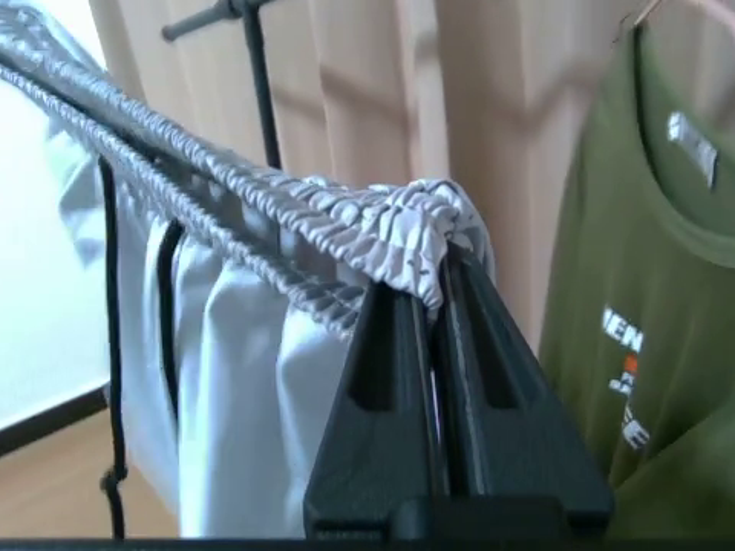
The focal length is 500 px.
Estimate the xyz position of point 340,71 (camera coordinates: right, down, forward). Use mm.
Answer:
(-30, -234, 566)

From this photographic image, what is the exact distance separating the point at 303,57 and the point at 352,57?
17.9 centimetres

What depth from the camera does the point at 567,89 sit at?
0.472m

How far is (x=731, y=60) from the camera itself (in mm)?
374

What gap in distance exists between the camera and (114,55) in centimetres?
103.3

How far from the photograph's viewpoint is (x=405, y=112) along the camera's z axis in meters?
0.626

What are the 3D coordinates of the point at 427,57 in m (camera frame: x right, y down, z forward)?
(0.070, -0.248, 0.557)

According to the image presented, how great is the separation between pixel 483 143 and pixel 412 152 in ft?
0.422

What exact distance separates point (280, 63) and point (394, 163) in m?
0.249

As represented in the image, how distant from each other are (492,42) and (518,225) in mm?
197

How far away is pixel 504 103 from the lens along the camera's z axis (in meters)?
0.512

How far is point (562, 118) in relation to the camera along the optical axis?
1.605 feet

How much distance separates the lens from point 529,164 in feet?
1.735

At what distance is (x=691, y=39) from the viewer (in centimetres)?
38.2

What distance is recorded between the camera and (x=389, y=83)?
0.605m

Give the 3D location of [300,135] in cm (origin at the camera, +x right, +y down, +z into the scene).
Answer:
(-10.2, -21.8, 77.5)

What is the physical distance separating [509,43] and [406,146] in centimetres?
19.0
